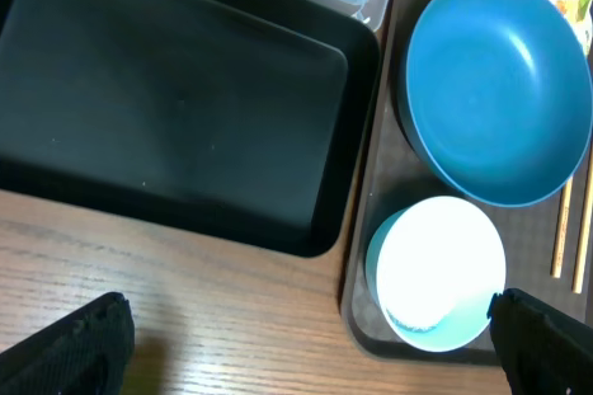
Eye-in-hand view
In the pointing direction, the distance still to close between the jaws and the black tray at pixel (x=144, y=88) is 23 centimetres.
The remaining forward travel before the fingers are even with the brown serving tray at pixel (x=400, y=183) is 25 centimetres.
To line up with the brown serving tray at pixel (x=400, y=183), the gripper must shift right.
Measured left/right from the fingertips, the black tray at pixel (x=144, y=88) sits 12 centimetres left.
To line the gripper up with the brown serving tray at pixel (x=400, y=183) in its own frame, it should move 8 centimetres right and 10 centimetres down.
